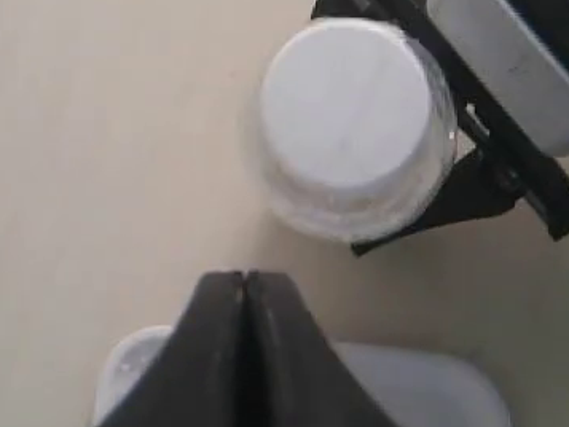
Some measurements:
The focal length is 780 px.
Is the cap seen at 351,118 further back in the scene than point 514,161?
No

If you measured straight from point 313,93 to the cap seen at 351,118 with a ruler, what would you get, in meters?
0.011 m

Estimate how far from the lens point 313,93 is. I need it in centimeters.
18.9 cm

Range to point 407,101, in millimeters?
186 mm

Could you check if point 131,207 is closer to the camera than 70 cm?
Yes

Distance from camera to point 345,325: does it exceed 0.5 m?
No

